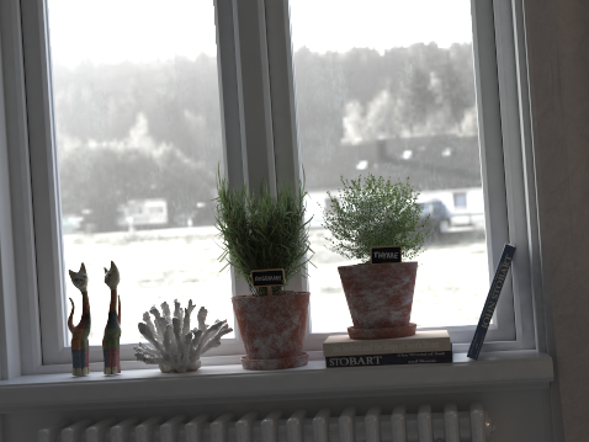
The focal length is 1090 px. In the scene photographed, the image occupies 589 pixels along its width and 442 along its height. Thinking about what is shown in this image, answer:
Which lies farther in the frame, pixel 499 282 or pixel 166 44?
pixel 166 44

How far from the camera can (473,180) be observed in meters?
2.19

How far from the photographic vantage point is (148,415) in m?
2.15

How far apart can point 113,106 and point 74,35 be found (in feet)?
0.58

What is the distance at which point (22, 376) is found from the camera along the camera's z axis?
7.37ft

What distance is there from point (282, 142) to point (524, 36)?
52 centimetres

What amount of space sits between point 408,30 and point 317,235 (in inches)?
18.0

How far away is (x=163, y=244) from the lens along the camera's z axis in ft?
7.47

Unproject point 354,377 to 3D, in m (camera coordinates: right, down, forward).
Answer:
(0.11, 0.29, 2.01)

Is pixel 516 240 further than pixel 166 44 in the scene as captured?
No

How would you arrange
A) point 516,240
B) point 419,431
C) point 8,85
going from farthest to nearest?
point 8,85 → point 516,240 → point 419,431

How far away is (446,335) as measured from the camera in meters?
2.02

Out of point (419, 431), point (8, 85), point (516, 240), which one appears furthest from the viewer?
point (8, 85)

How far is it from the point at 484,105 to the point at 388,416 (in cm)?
64

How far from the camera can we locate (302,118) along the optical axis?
2242mm

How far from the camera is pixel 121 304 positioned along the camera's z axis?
2289 millimetres

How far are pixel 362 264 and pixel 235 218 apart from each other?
0.26 m

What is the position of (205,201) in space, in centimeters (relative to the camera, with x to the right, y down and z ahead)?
(-19, -4, 227)

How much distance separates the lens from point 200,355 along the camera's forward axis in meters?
2.11

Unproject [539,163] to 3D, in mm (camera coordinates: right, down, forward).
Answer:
(456, -108, 2039)

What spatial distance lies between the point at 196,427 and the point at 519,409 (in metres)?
0.61

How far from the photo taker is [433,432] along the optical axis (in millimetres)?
1984
